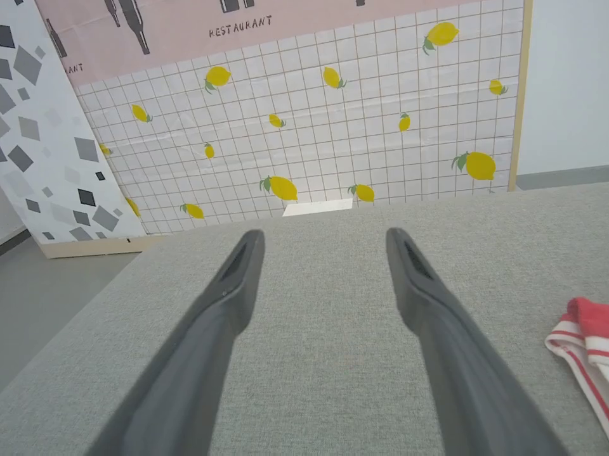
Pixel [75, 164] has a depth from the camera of 1.11 m.
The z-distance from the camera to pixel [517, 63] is 0.74 m.
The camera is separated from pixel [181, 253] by 0.46 m.
